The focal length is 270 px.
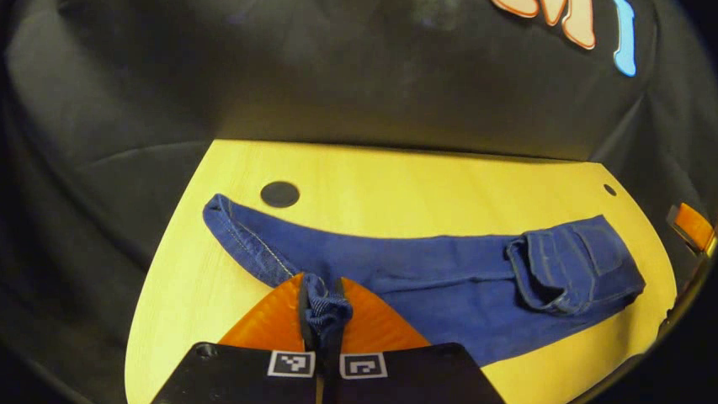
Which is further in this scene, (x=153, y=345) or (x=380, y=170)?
(x=380, y=170)

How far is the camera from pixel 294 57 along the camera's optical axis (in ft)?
0.984

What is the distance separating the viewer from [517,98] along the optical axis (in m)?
0.406

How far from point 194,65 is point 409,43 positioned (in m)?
0.304

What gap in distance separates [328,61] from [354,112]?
105 mm

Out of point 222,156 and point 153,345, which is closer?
point 153,345

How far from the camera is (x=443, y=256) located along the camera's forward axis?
12.58 inches

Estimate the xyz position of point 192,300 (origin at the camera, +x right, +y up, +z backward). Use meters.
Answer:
(-0.175, -0.130, -0.235)

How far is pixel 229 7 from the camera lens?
0.216 m

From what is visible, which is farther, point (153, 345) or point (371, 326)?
point (153, 345)

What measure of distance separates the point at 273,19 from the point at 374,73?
0.162 meters

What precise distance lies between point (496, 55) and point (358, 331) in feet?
1.466

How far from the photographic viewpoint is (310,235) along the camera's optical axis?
318 millimetres

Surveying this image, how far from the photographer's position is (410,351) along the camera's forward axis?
3.07 inches

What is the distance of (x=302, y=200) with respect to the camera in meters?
0.387

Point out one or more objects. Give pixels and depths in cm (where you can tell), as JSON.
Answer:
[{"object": "waist", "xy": [574, 266]}, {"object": "yellow wooden table", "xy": [422, 178], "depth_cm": 46.3}]

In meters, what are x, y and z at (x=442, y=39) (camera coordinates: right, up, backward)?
(0.124, 0.247, -0.297)

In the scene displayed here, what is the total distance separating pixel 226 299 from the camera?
0.815 feet
